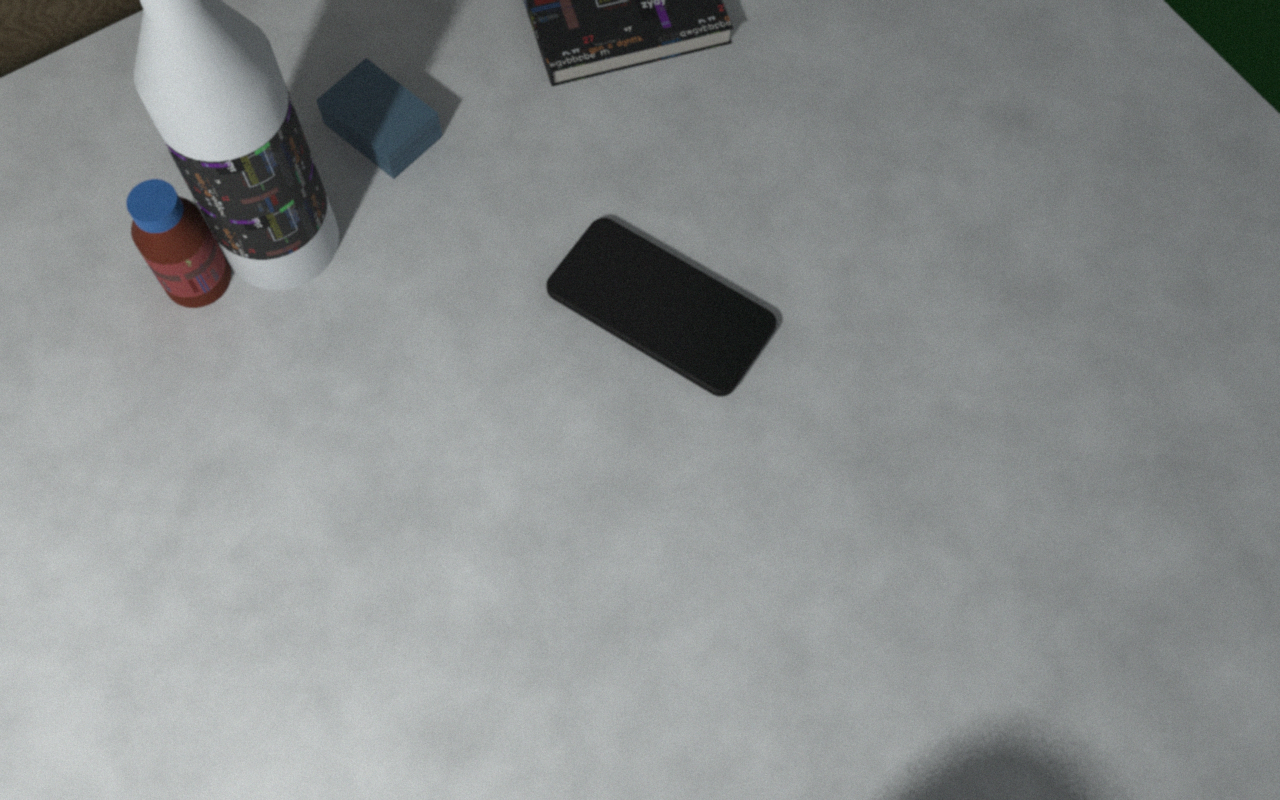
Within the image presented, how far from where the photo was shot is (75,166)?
3.109 feet

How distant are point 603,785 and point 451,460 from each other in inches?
8.66

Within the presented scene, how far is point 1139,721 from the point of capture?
2.616ft

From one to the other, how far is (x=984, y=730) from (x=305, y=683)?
0.394m

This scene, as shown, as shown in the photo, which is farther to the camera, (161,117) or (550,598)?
(550,598)

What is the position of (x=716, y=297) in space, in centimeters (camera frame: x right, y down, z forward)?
(5.0, -6.7, 90.0)

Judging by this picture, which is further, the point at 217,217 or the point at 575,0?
the point at 575,0

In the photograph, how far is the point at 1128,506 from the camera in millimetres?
851

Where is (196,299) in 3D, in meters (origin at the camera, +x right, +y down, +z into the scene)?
(-0.287, -0.065, 0.894)

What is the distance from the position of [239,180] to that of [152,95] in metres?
0.073

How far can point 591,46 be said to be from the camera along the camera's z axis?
0.971 m

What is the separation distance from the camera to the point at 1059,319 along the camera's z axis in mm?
904

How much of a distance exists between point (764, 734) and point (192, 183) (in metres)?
0.461

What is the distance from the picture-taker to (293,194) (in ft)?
2.727

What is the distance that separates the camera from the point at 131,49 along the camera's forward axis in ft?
3.242

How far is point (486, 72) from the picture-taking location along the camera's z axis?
0.982 m

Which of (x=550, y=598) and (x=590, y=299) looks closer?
(x=550, y=598)
